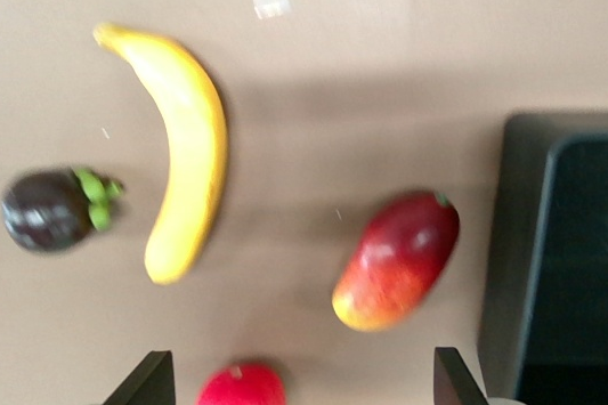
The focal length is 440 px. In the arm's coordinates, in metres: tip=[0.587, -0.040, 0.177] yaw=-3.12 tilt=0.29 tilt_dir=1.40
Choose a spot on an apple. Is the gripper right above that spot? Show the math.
Apple: at (241, 403)
Where the gripper would land: (333, 187)
Gap right in the image ≈ -0.075 m
Gap up in the image ≈ -0.165 m
Image right, in the arm's axes = (cos(yaw), sin(yaw)) = (cos(-3.12), sin(-3.12)) = (-1.000, -0.022)
Image up, in the arm's axes = (-sin(yaw), cos(yaw)) = (0.022, -1.000)
Move = gap right · image right + gap up · image up = -0.075 · (-1.000, -0.022) + (-0.165) · (0.022, -1.000) = (0.071, 0.167) m
Target = tip + move = (0.587, -0.040) + (0.071, 0.167) = (0.658, 0.127) m
Length of the move = √(0.071² + 0.167²) = 0.181 m
Lined up (within 0.02 m)? 0.181 ≥ 0.02, so no
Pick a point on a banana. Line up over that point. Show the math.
Banana: at (179, 84)
Where the gripper would land: (333, 187)
Gap right in the image ≈ -0.096 m
Gap up in the image ≈ 0.081 m
Image right, in the arm's axes = (cos(yaw), sin(yaw)) = (cos(-3.12), sin(-3.12)) = (-1.000, -0.022)
Image up, in the arm's axes = (-sin(yaw), cos(yaw)) = (0.022, -1.000)
Move = gap right · image right + gap up · image up = -0.096 · (-1.000, -0.022) + 0.081 · (0.022, -1.000) = (0.098, -0.079) m
Target = tip + move = (0.587, -0.040) + (0.098, -0.079) = (0.685, -0.119) m
Length of the move = √(0.098² + (-0.079)²) = 0.126 m
Lined up to begin with (within 0.02 m)? 0.126 ≥ 0.02, so no
